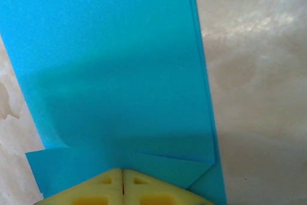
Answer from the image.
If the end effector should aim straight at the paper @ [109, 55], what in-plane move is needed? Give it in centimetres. 0 cm left, 5 cm up
